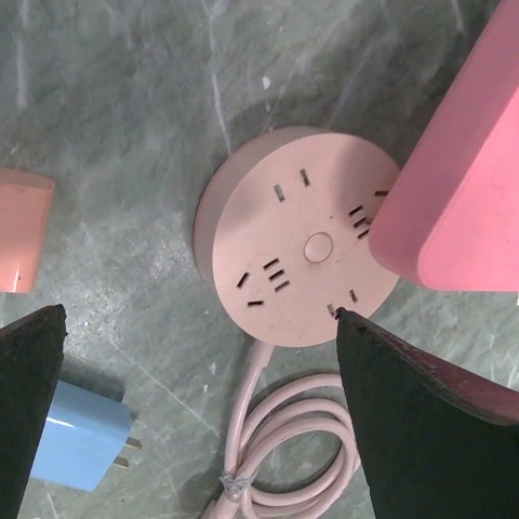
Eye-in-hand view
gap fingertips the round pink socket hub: 7.7 cm.
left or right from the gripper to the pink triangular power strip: Right.
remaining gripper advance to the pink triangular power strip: 3.7 cm.
